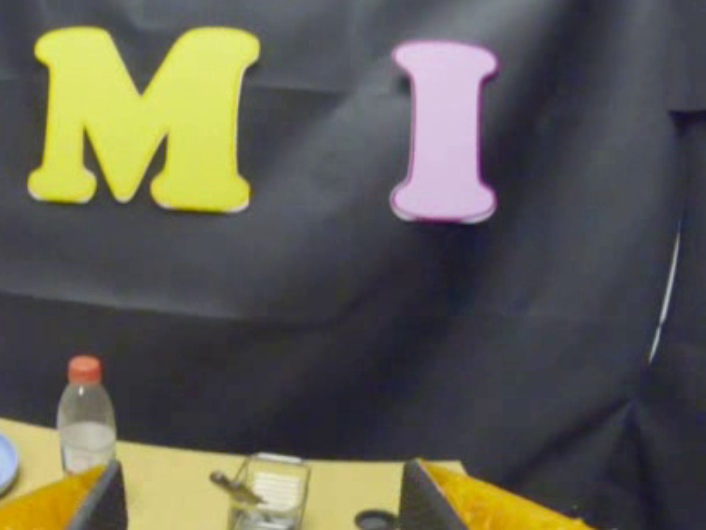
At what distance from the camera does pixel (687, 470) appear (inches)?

That's 28.0 in.

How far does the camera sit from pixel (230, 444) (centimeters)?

Its depth is about 87.1 cm.

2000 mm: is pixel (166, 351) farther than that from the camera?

No

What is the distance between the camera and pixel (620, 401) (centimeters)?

Close to 89.2 cm.

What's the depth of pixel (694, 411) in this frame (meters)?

0.736 m from the camera.

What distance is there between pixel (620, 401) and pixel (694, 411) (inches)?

Somewhere around 6.7 in.

